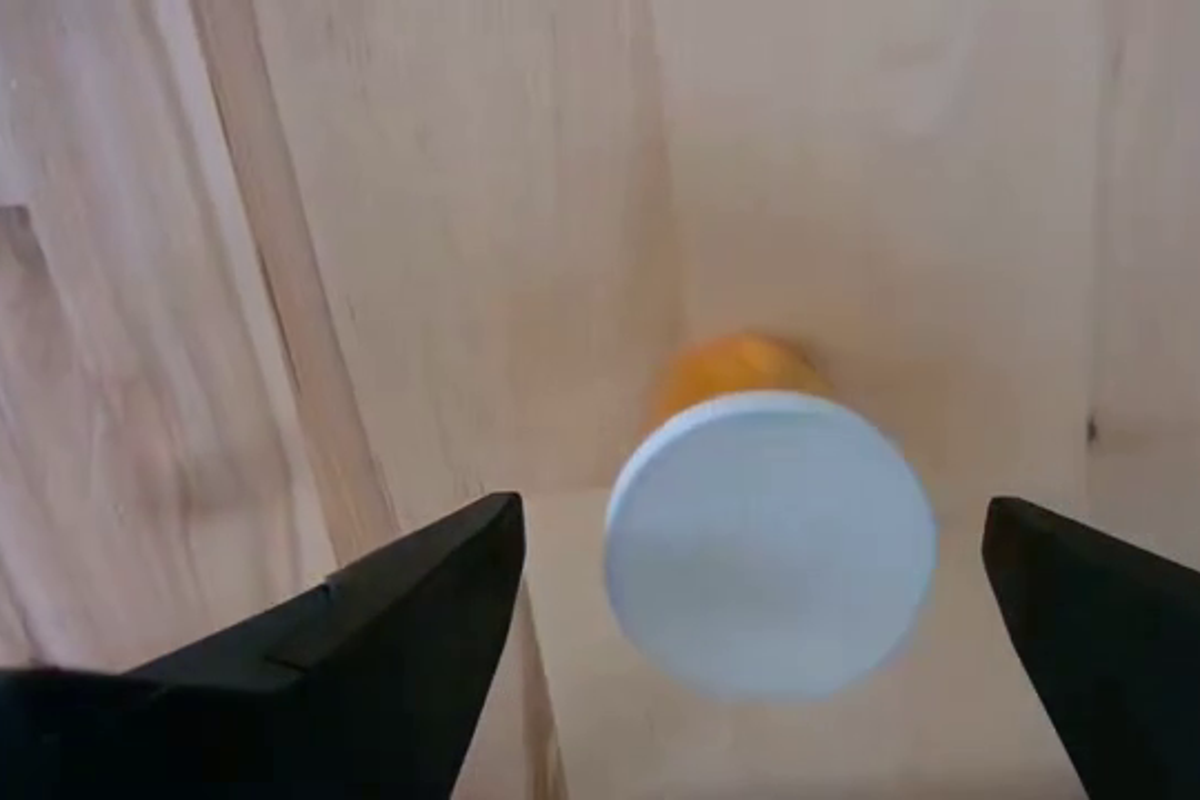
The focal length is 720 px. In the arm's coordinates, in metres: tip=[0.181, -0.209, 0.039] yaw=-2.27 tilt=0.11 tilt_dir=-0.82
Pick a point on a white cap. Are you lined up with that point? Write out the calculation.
White cap: at (765, 554)
Where the gripper would land: (770, 531)
Gap right in the image ≈ -0.003 m
Gap up in the image ≈ 0.005 m, ignoring height (the point only appears below the landing spot because of the viewpoint)
Image right, in the arm's axes = (cos(yaw), sin(yaw)) = (cos(-2.27), sin(-2.27)) = (-0.644, -0.765)
Image up, in the arm's axes = (-sin(yaw), cos(yaw)) = (0.765, -0.644)
Move = gap right · image right + gap up · image up = -0.003 · (-0.644, -0.765) + 0.005 · (0.765, -0.644) = (0.006, -0.001) m
New position = tip + move = (0.181, -0.209) + (0.006, -0.001) = (0.187, -0.210) m
Distance to move = √(0.006² + (-0.001)²) = 0.006 m
Lined up (within 0.02 m)? 0.006 < 0.02, so yes
